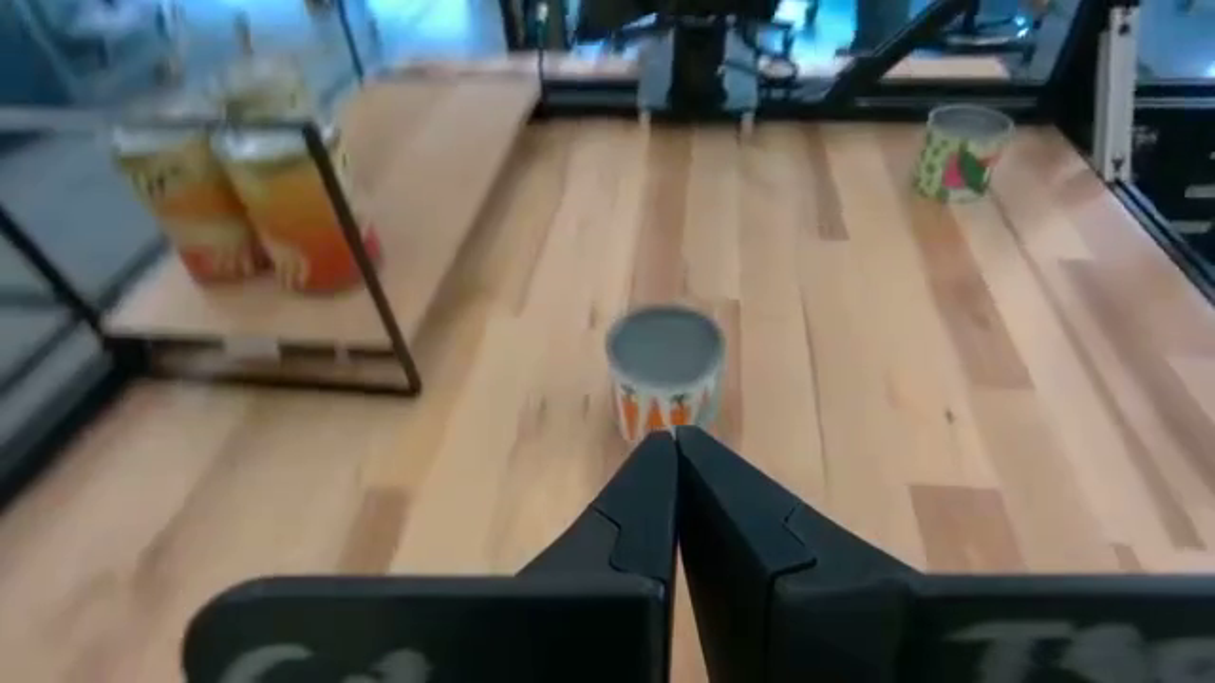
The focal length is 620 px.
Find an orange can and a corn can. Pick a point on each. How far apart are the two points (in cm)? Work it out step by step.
Orange can: pixel (272, 169), depth ≈ 32.8 cm
Corn can: pixel (166, 158), depth ≈ 34.0 cm
Offset in the image plane ≈ 6.8 cm
Depth offset = 34.0 − 32.8 = 1.2 cm
Straight-line distance = √(offset in the image plane² + depth offset²) = √(6.8² + 1.2²) = 6.9 cm
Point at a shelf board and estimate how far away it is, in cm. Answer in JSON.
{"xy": [431, 129], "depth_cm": 56.1}
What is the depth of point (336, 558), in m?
0.312
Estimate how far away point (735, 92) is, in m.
0.638
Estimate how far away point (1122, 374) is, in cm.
37.7
